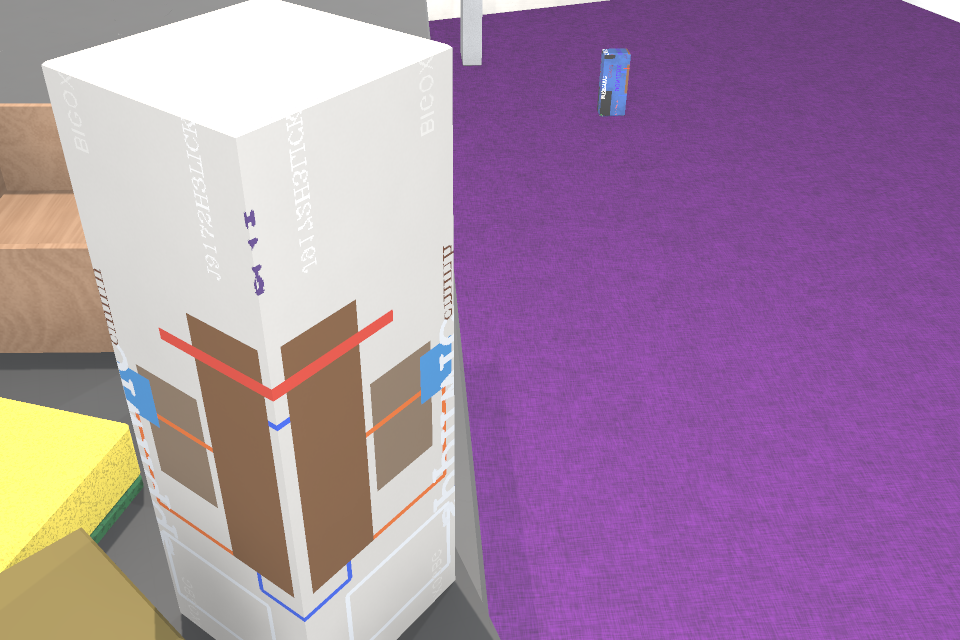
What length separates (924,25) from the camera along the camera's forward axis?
385.9 centimetres

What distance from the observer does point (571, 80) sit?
3.309 meters

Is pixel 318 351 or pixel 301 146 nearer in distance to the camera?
pixel 301 146

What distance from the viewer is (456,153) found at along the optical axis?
280.9 centimetres

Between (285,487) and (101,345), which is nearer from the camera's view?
(285,487)

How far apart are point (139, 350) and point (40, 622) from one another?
79 millimetres

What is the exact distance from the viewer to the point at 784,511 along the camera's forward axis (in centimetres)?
163.6

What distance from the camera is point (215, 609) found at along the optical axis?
31.0 centimetres

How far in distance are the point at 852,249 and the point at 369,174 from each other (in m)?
2.350

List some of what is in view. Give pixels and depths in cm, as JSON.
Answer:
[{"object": "box", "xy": [279, 306], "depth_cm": 21.7}]

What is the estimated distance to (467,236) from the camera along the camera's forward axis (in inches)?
94.68

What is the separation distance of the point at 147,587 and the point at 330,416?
14.2cm

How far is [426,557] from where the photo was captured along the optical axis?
320 millimetres

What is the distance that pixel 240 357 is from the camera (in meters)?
0.227

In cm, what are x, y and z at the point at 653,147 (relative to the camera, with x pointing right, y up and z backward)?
(51.7, 51.4, -285.9)

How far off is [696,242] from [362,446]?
2215 mm

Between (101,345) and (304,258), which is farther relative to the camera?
(101,345)

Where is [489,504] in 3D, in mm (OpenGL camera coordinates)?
(16, -316, -1642)
